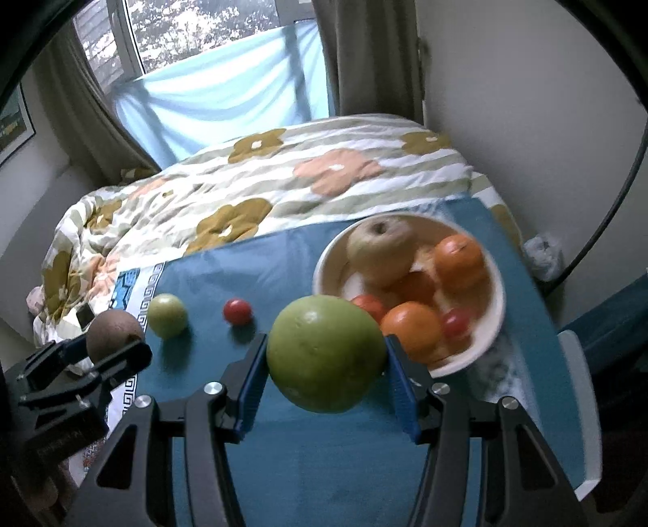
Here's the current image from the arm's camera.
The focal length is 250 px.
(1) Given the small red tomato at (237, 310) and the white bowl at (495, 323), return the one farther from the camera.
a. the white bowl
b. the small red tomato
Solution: b
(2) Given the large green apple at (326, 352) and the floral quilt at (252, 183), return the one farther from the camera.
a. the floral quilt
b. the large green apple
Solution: a
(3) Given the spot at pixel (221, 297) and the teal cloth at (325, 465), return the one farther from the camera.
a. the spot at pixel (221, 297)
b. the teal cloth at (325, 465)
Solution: a
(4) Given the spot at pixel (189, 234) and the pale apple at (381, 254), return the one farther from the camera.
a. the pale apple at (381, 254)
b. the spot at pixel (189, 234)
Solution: b
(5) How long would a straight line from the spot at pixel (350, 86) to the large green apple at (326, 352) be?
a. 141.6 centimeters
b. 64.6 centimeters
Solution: a
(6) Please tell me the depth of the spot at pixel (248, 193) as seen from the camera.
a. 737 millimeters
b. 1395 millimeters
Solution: a
